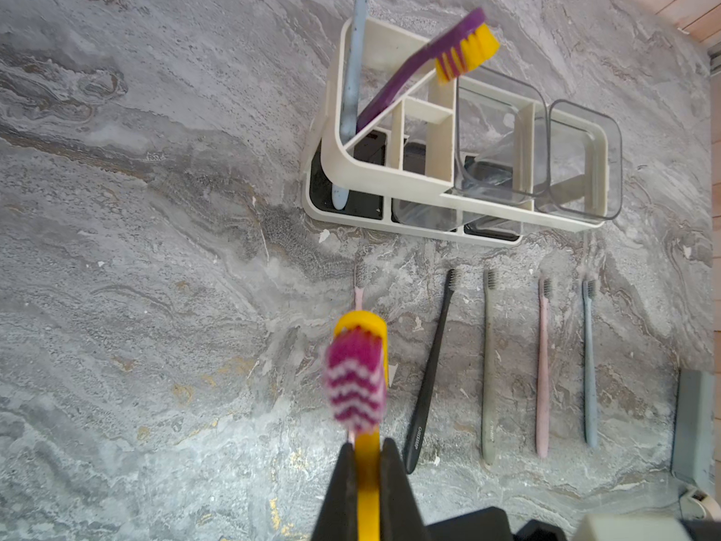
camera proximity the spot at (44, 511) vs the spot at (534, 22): the spot at (44, 511)
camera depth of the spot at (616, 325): 38 centimetres
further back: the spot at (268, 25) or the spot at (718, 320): the spot at (718, 320)
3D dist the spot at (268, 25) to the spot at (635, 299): 51 centimetres
